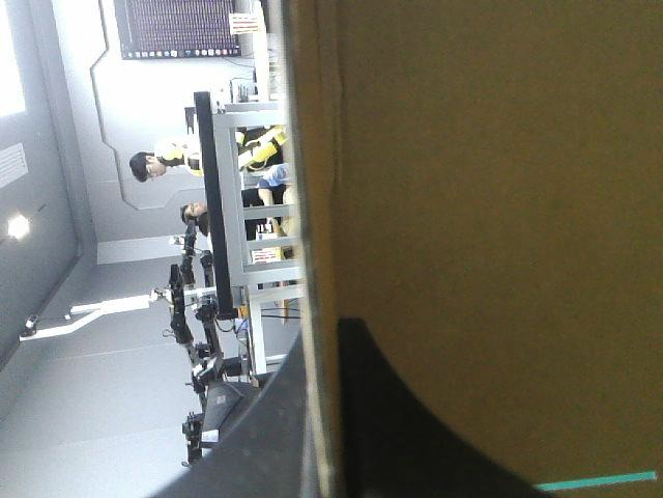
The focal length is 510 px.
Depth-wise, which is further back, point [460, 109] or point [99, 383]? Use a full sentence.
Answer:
Out of point [460, 109] and point [99, 383], the one further from the camera is point [99, 383].
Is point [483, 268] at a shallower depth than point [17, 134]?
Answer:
Yes
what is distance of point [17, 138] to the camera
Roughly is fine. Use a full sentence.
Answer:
The camera sees point [17, 138] at a depth of 4.0 m.
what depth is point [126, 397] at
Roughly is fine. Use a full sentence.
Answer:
The distance from the camera to point [126, 397] is 3.5 m.
